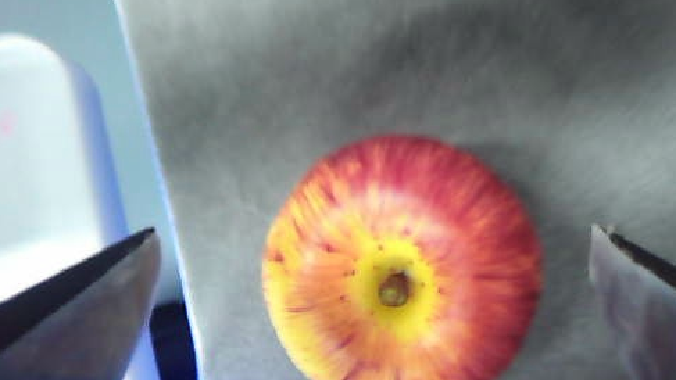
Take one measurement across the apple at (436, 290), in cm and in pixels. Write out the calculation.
True size ≈ 7.1 cm
Opposite edges: (279, 212), (524, 335)
Size in pixels = √((524 - 279)² + (335 - 212)²) = 274 px
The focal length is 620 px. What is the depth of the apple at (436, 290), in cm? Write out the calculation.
Distance = focal length × true size / size in pixels = 620 × 7.1 / 274 = 16.1 cm
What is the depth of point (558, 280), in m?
0.208
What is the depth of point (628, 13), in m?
0.226
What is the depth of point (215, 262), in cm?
22.2
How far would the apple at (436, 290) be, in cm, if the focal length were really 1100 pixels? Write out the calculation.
Distance = focal length × true size / size in pixels = 1100 × 7.1 / 274 = 28.5 cm
